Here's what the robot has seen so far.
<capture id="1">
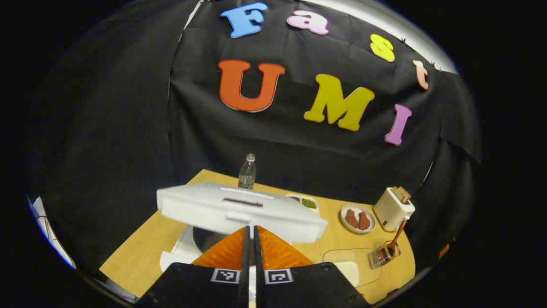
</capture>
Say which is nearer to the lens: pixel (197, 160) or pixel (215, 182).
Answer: pixel (215, 182)
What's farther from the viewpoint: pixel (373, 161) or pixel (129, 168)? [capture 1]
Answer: pixel (373, 161)
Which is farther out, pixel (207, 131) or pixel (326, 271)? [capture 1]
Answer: pixel (207, 131)
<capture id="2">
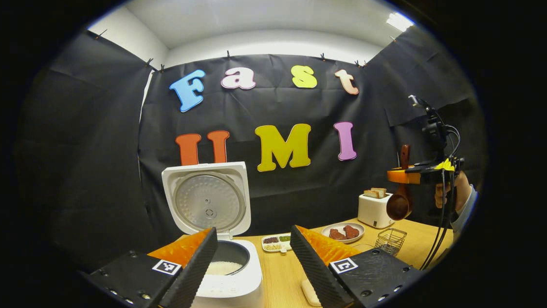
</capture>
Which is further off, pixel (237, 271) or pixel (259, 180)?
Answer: pixel (259, 180)
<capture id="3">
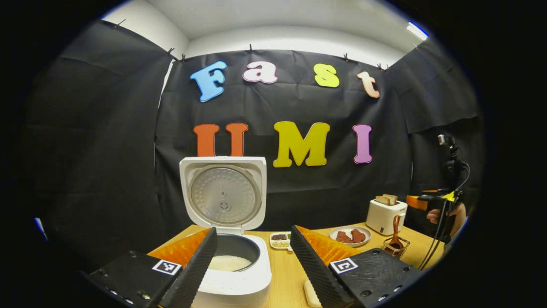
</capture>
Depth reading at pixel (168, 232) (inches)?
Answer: 27 inches
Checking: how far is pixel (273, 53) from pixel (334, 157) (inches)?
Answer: 34 inches
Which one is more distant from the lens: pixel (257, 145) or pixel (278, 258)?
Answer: pixel (257, 145)
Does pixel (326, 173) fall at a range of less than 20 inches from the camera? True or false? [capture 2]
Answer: false
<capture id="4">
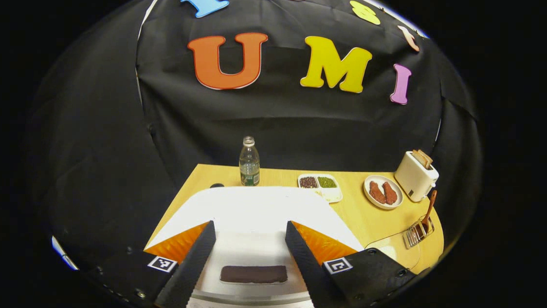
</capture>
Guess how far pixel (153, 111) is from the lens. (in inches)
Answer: 20 inches
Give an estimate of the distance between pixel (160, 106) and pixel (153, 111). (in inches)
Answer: 2 inches
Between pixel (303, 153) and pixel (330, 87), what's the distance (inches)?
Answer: 15 inches
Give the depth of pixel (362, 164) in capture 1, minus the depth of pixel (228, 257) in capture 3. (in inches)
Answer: 17 inches
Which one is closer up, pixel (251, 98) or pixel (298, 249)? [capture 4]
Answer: pixel (298, 249)
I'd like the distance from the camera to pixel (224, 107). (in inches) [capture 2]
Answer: 32 inches
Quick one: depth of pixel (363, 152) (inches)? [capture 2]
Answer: 35 inches
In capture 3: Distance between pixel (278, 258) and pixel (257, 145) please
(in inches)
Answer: 24 inches
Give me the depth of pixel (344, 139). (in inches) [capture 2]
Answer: 35 inches
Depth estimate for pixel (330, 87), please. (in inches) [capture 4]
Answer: 23 inches
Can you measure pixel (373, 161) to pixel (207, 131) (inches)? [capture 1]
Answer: 36 inches
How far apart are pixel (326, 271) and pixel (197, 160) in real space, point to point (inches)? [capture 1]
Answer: 33 inches
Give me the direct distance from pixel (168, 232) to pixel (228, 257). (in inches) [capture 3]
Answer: 26 inches
